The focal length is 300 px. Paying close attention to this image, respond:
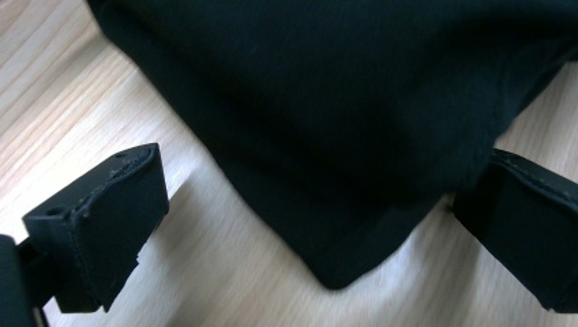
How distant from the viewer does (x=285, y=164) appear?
0.291ft

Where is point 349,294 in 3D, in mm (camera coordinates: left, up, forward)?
(-18, -39, 86)

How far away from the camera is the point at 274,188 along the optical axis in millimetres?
87

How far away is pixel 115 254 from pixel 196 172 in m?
0.042

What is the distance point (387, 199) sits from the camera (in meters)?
0.083

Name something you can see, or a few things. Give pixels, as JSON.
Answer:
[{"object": "black garment", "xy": [341, 123]}]

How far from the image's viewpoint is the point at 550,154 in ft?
0.342

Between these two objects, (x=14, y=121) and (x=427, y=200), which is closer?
(x=427, y=200)

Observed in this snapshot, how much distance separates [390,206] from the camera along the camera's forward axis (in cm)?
8.4

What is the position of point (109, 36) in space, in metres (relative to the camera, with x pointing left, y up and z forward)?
(0.074, 0.053, 0.122)

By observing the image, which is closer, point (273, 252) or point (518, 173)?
point (518, 173)

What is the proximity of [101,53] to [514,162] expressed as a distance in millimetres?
147

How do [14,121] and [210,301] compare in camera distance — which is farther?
[14,121]

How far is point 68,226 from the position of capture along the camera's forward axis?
0.168 feet

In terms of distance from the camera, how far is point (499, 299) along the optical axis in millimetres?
86

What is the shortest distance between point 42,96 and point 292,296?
11.7 cm

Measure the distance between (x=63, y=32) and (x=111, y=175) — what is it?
9.9cm

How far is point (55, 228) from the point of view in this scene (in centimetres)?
5.1
